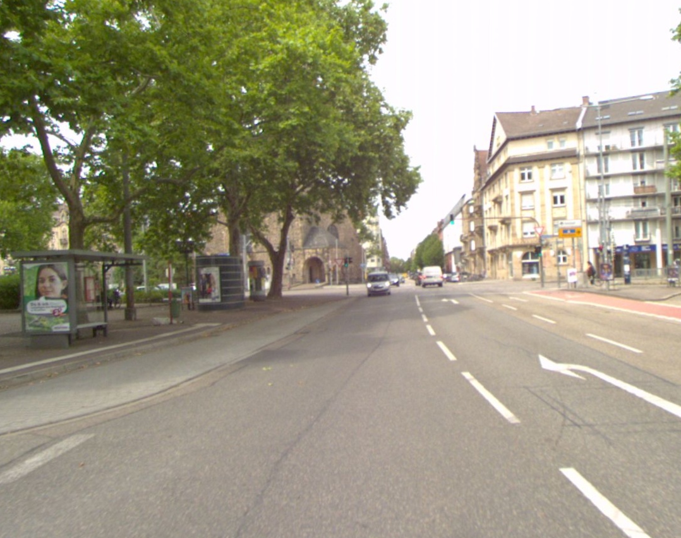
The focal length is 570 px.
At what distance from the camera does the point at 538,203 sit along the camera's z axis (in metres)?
71.6

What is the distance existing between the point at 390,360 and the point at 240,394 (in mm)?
3372

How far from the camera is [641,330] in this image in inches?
534

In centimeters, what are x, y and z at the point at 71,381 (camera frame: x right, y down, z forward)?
(-497, 211, 1119)

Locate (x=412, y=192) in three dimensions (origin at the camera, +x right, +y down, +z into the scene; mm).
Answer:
(5694, -5768, 43563)

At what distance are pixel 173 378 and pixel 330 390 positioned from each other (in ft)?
11.9

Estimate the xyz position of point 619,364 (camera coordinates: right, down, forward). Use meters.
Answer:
(4.65, 1.57, 9.15)

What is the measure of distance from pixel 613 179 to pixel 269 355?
6530cm

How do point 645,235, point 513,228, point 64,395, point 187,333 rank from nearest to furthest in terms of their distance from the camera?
point 64,395 < point 187,333 < point 645,235 < point 513,228

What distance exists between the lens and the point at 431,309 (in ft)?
78.5

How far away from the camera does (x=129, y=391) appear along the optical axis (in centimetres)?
964

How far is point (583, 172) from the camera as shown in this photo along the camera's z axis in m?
68.8

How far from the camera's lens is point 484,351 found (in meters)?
11.4

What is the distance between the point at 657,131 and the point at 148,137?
220 ft

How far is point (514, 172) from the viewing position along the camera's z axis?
240 feet

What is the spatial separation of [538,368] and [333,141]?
49.3 ft

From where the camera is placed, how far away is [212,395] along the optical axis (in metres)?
8.92

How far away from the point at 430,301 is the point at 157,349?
56.4 ft

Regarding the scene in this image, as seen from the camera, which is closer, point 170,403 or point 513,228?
point 170,403

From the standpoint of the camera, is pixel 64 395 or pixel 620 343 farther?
pixel 620 343

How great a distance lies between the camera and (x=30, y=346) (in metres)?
17.2

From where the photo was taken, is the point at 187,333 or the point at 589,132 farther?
the point at 589,132

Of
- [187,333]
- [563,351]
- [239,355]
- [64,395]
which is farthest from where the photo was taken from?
[187,333]
